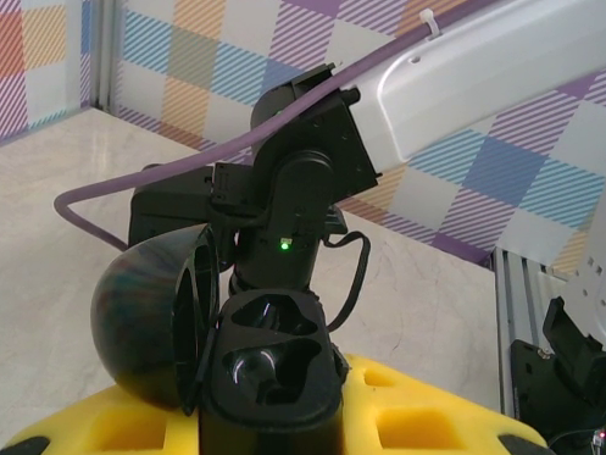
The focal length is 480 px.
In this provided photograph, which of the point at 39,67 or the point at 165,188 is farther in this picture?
the point at 39,67

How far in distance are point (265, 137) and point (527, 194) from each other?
0.58 metres

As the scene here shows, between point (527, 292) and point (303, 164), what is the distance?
0.56 m

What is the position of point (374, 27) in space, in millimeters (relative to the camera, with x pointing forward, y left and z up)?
(682, -103, 288)

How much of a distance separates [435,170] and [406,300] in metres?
0.24

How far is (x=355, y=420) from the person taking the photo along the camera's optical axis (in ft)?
0.24

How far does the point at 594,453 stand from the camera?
491mm

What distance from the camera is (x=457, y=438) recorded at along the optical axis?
0.07 m

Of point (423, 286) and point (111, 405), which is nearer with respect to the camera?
point (111, 405)

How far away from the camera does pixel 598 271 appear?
39.6 centimetres

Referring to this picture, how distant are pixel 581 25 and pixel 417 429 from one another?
9.81 inches

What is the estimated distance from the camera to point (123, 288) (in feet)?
0.22

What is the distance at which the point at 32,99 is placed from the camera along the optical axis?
2.322 ft

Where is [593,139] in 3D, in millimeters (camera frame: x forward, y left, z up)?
(671, -394, 120)

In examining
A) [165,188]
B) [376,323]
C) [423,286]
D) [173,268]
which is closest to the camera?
[173,268]

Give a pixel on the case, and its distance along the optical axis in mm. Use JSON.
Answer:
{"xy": [266, 378], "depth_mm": 77}

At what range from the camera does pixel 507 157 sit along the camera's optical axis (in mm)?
715

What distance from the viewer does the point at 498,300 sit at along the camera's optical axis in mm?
669
